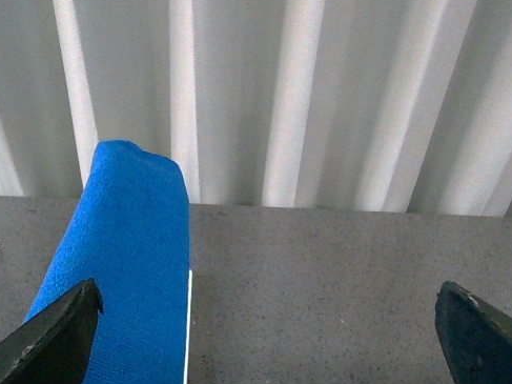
(1) Give me the side offset to the bright blue ribbed microfibre towel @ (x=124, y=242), measured from the fingertips.
a. 7.6 cm right
b. 7.6 cm left
Solution: b
